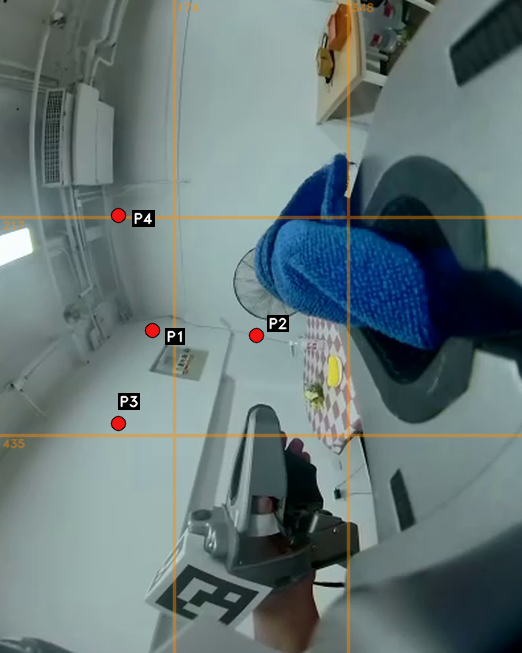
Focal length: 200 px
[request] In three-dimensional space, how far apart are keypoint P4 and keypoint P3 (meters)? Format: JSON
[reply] {"result_m": 2.11}
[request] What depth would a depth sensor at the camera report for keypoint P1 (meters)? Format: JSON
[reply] {"result_m": 2.27}
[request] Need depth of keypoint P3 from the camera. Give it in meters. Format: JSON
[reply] {"result_m": 1.36}
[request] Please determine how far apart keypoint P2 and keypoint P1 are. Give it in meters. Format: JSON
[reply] {"result_m": 1.31}
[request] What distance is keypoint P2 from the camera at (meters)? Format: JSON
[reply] {"result_m": 2.57}
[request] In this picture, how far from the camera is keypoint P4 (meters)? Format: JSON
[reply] {"result_m": 1.65}
